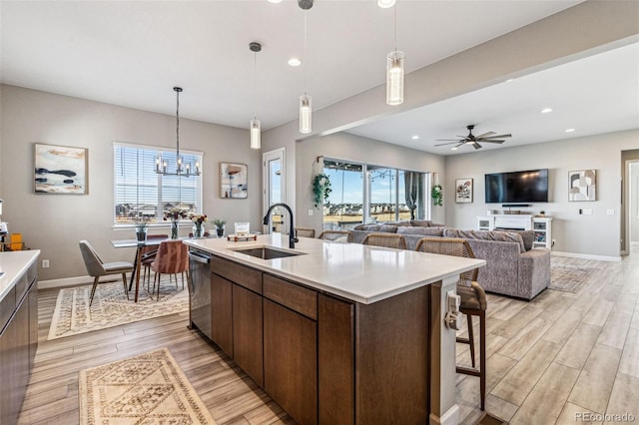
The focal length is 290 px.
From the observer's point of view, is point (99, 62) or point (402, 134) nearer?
point (99, 62)

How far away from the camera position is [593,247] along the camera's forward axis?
277 inches

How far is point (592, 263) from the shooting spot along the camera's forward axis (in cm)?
646

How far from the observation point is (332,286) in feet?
4.21

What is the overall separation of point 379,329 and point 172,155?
549 centimetres

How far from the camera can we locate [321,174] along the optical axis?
20.3ft

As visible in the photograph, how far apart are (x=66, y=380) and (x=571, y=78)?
20.6 feet

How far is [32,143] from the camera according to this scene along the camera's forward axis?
4320mm

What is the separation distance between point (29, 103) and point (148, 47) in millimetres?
2655

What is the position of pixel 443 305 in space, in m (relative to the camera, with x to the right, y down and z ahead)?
(0.67, 0.50, 1.58)

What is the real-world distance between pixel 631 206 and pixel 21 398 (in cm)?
1404

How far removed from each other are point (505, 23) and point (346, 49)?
151cm

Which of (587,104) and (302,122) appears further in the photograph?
(587,104)

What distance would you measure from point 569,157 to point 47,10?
9.93 meters

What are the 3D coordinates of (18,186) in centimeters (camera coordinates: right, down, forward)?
(-434, -38, 424)

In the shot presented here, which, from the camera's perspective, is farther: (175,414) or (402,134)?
(402,134)

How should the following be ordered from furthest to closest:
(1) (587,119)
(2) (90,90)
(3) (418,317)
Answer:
(1) (587,119) > (2) (90,90) > (3) (418,317)

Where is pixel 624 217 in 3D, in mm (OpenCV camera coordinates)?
(7553, 136, 7273)

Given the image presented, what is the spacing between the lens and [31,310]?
2236 millimetres

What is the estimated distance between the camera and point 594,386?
2080mm

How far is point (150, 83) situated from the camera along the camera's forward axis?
409cm

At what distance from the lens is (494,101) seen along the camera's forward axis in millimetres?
4754

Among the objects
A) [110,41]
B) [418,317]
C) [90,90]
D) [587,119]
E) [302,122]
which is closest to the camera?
[418,317]
